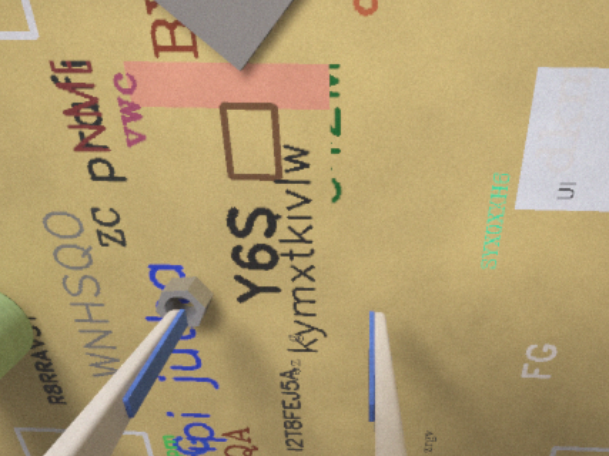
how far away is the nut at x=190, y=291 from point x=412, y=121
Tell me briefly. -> It's about 7.7 cm.
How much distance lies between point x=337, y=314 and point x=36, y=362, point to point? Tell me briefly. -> That's roughly 10.3 cm.
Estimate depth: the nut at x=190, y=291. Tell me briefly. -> I'd estimate 12.5 cm.
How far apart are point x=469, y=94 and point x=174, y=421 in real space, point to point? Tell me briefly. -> Just about 14.7 cm.
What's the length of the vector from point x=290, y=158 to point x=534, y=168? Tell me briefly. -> They're about 6.3 cm apart.
